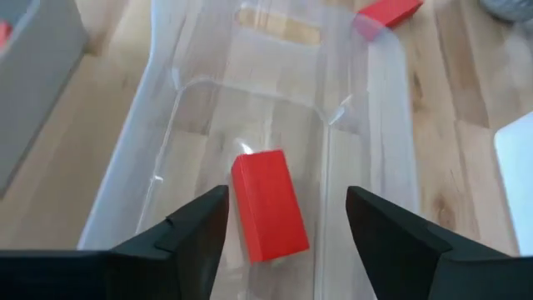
(1) To point the jaws dead-on at the red block @ (268,217), how much should they move horizontally and vertically in the tool frame (cm)? Use signs: + is right and up.
Solution: -1.0, -3.1
(2) After a 2 cm push forward along its pointing axis, is the end effector still shy of the red block @ (268,217)? Reply YES or NO.
Solution: YES.
